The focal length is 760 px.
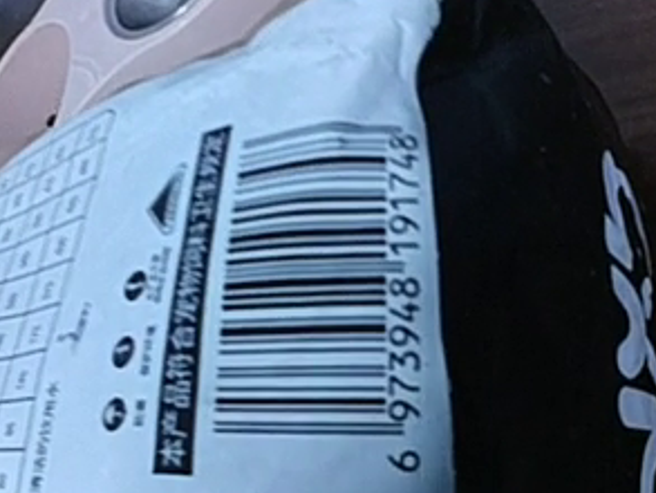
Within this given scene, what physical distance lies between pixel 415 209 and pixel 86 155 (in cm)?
7.5

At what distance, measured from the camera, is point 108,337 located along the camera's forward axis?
11.4cm

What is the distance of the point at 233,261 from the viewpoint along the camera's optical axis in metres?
0.11

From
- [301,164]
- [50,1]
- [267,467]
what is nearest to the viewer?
[267,467]

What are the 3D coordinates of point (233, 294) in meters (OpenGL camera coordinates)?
(-0.013, -0.007, -0.106)

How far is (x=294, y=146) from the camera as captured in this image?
0.378 ft

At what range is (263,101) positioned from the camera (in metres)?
0.12

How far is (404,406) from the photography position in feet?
0.31

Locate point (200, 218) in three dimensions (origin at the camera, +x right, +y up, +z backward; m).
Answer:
(-0.020, 0.004, -0.116)

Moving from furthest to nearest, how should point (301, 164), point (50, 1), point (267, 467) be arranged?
point (50, 1) → point (301, 164) → point (267, 467)

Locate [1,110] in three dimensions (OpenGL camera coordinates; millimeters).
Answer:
(-210, 89, -454)

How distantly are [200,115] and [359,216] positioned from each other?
0.136 feet

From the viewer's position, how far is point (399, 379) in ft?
0.32

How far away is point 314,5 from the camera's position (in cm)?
13.5

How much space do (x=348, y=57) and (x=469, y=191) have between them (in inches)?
1.25

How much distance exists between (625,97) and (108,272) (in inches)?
6.82

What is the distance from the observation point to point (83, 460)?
107 mm

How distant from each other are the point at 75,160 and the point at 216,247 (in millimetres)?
55

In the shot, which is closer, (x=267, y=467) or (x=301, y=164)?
(x=267, y=467)

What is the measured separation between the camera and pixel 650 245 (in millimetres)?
207

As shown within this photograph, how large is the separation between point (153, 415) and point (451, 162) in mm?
56

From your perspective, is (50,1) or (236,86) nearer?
(236,86)
